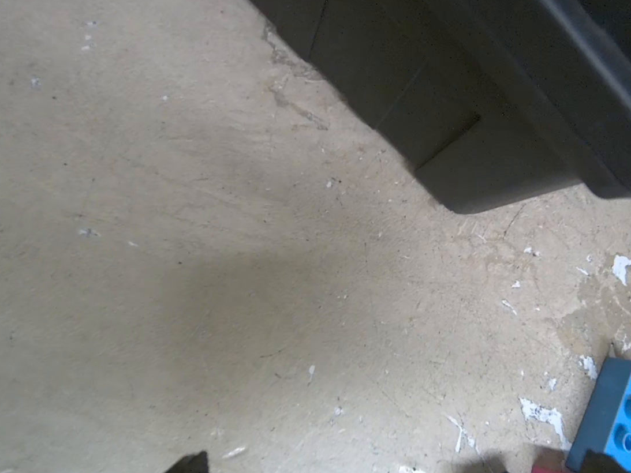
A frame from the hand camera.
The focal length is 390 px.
Input: From the camera's viewpoint, is the spot at pixel <543, 68> closer in than the spot at pixel <355, 232>? Yes or no?
Output: Yes.
Input: How much distance separates the camera from the spot at pixel <19, 312>? No need to be exact.
Output: About 15cm.
Input: What's the z-distance of the spot at pixel <522, 370> from the camera? No need to be exact.
Output: About 18cm.
Input: The spot at pixel <204, 254> is how far from the camera? No need to be exact.
Output: About 17cm.
Input: am i right that the spot at pixel <504, 139> is further from camera than the spot at pixel <299, 127>
Yes or no?
Output: No.
